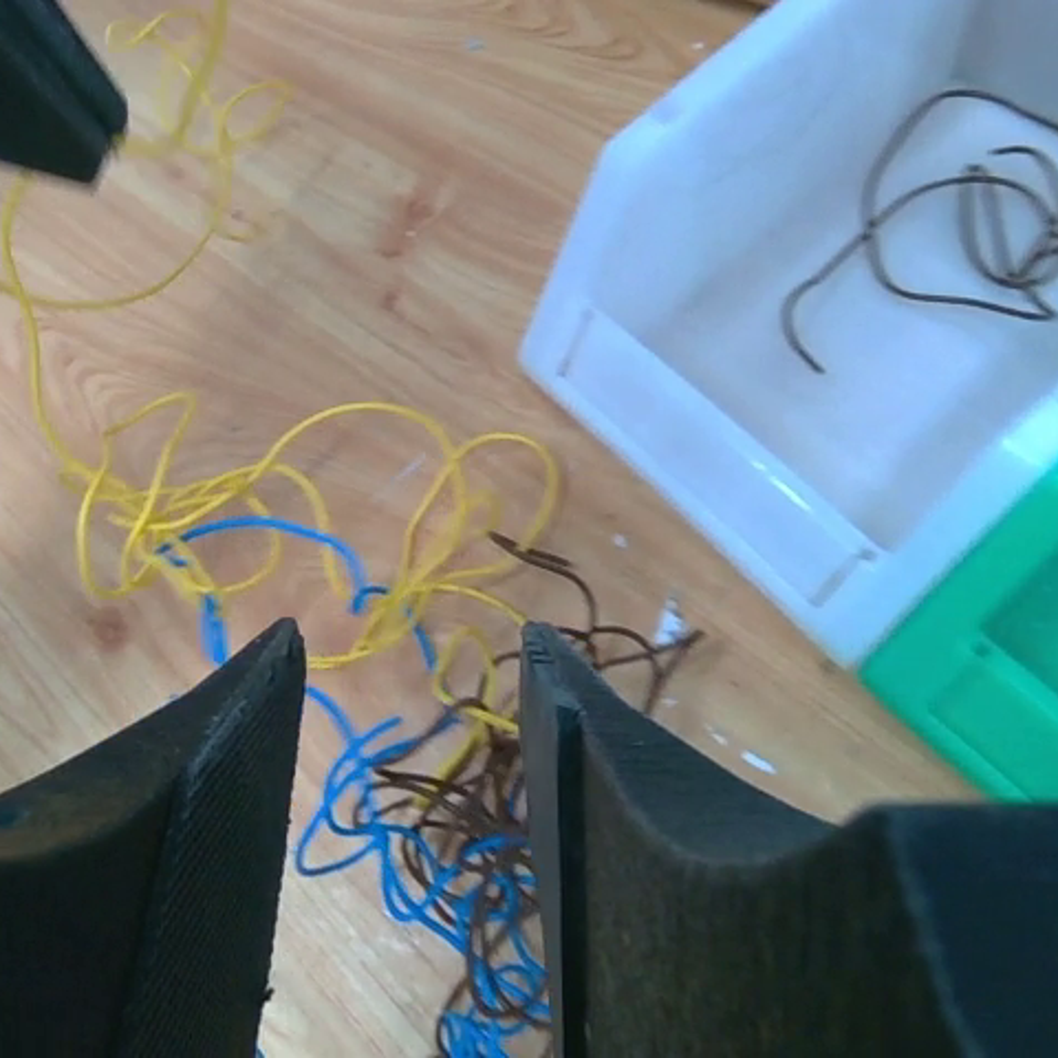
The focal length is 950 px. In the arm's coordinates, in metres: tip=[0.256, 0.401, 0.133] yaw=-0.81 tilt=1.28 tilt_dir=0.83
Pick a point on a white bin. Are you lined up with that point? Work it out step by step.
White bin: pixel (840, 472)
Going straight down, the gripper lands at: (533, 767)
Offset right in the image: about 0.089 m
Offset up in the image: about 0.076 m
Image right, in the arm's axes = (cos(yaw), sin(yaw)) = (cos(-0.81), sin(-0.81)) = (0.689, -0.724)
Image up, in the arm's axes = (-sin(yaw), cos(yaw)) = (0.724, 0.689)
Move = offset right * image right + offset up * image up = 0.089 * (0.689, -0.724) + 0.076 * (0.724, 0.689) = (0.116, -0.012) m
Target = tip + move = (0.256, 0.401) + (0.116, -0.012) = (0.372, 0.389) m
Distance to move = sqrt(0.116^2 + (-0.012)^2) = 0.117 m
Lined up (within 0.02 m)? 0.117 >= 0.02, so no
